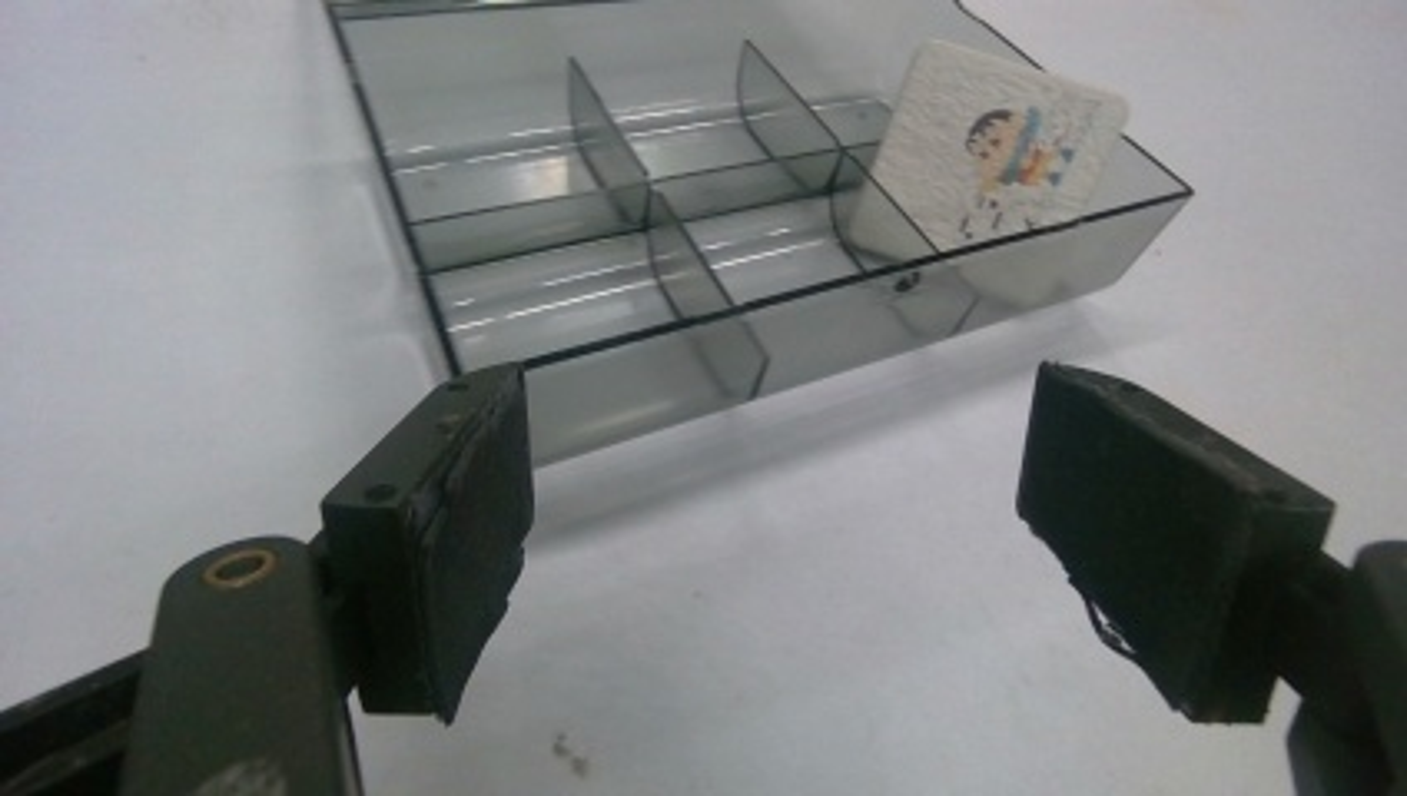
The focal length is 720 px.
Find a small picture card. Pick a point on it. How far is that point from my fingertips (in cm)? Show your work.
Where the fingertips would meet: at (768, 411), depth ≈ 11.2 cm
Small picture card: at (1003, 134), depth ≈ 19.3 cm
Forward = object depth − fingertip depth = 19.3 − 11.2 = 8.1 cm
Right of the fingertips ≈ 7.1 cm
Down from the fingertips ≈ -7.3 cm
Straight-line distance = √(forward² + right² + down²) = √(8.1² + 7.1² + (-7.3)²) = 13.0 cm
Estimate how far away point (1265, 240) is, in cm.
25.2
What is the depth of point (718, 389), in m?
0.15
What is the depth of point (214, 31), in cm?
23.7
